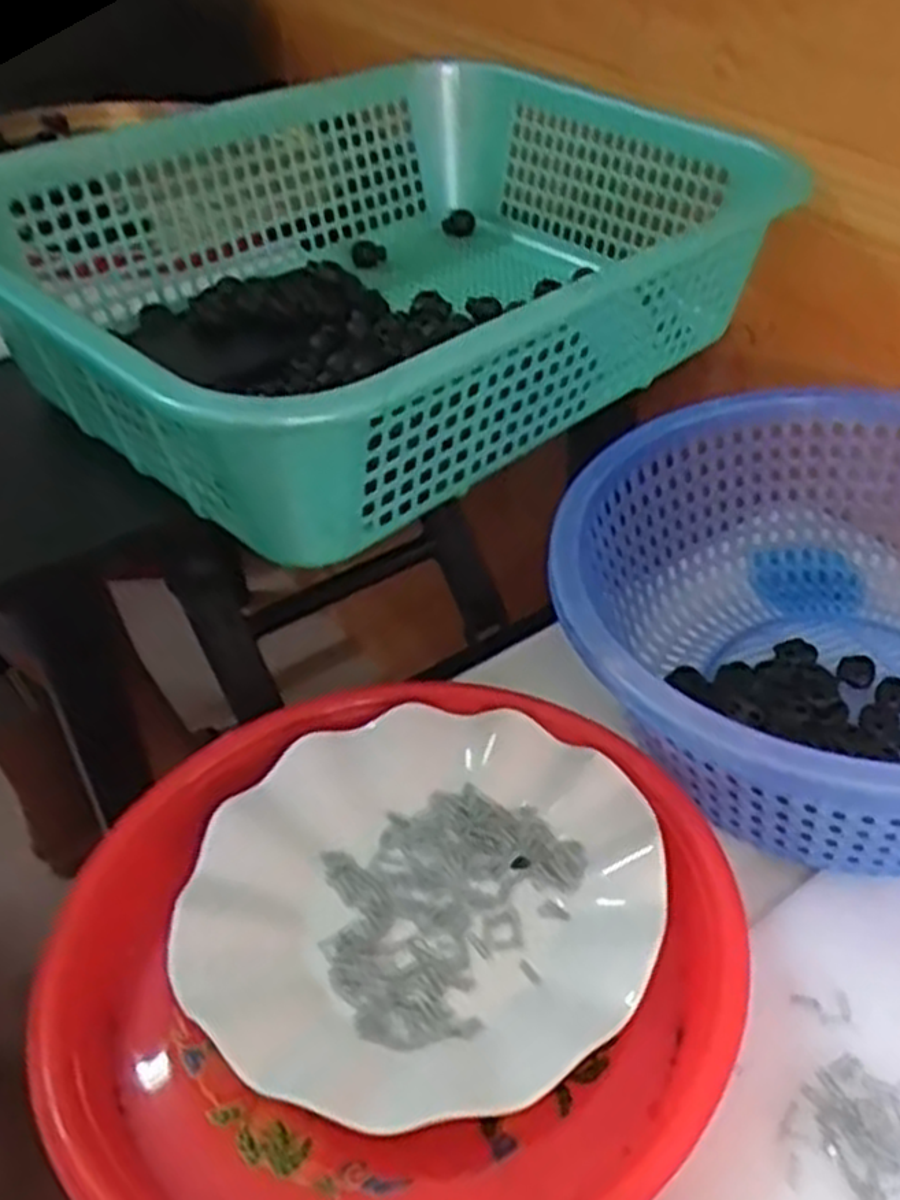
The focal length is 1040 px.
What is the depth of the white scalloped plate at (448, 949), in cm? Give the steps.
Edges: (170, 920), (667, 920)
True size ~ 20.0 cm
Size in pixels = 667 - 170 = 497 px
Depth = focal length * true size / size in pixels = 1040 * 20.0 / 497 = 41.9 cm
